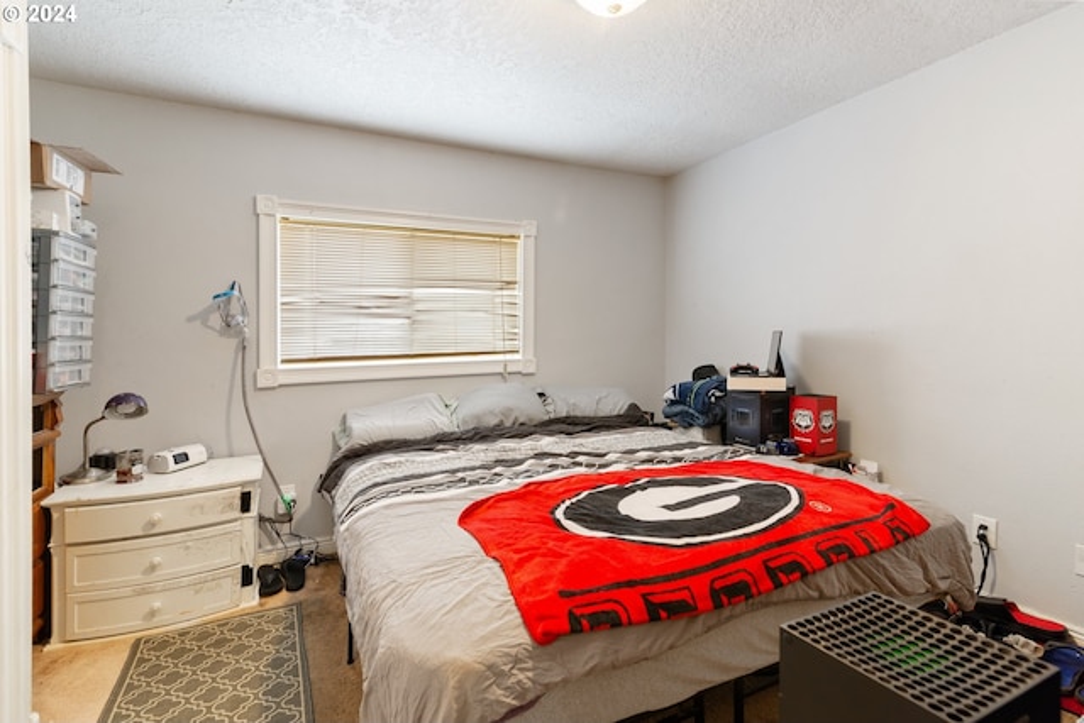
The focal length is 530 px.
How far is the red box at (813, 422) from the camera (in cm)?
277.3
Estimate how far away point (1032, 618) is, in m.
2.137
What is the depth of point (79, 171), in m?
2.146
